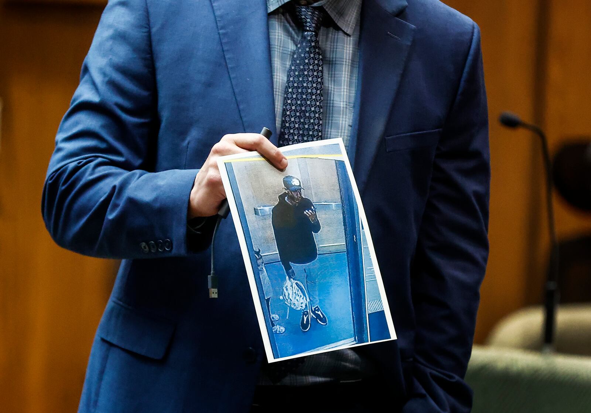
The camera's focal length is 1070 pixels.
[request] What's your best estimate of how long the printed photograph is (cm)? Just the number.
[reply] 24
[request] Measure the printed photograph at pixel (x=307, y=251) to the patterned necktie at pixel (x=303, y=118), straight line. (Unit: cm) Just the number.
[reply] 22
